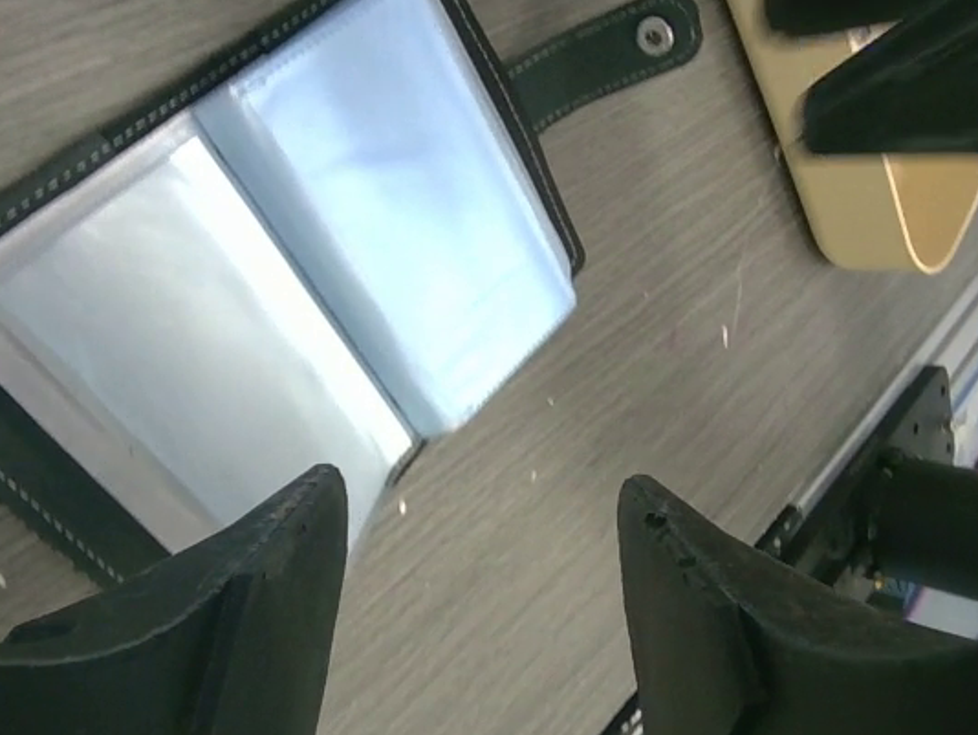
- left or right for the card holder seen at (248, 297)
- Left, as far as I can tell.
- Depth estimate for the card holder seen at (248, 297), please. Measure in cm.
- It's 16.7 centimeters away.
